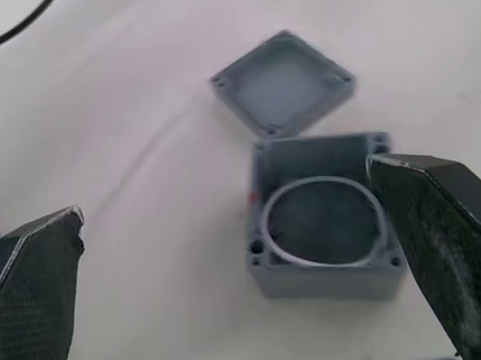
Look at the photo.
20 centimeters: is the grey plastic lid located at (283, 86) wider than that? no
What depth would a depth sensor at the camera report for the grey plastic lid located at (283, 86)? about 30.4 centimeters
